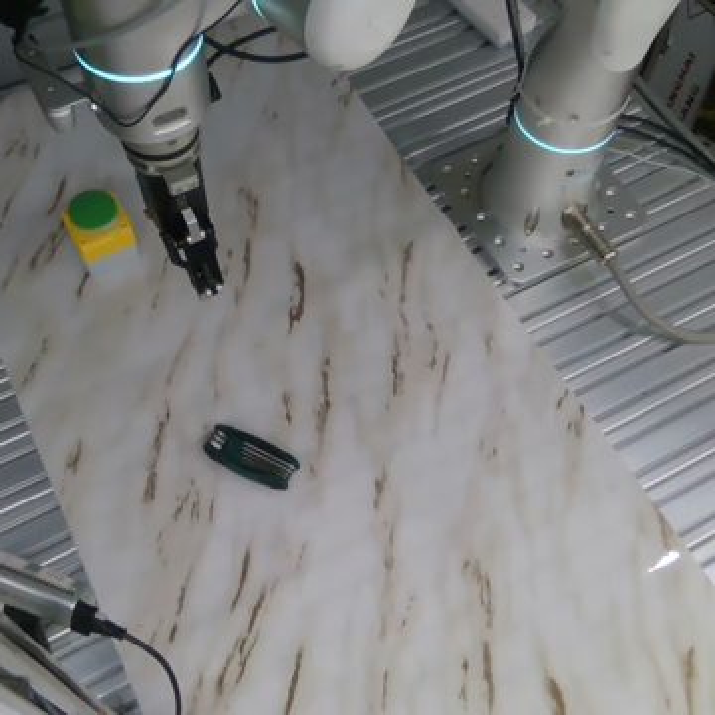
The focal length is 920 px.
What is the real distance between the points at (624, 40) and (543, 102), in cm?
12.9
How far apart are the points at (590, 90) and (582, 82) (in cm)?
1.5
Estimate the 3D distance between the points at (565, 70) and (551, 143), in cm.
10.7
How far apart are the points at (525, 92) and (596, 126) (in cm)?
9.1
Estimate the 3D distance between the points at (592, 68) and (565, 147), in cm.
12.4
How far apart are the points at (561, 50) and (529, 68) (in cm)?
6.6
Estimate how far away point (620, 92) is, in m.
1.02
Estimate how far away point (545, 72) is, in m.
1.02
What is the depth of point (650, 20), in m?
0.93
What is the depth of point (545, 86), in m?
1.03
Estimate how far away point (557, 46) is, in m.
0.99
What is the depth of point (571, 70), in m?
0.99
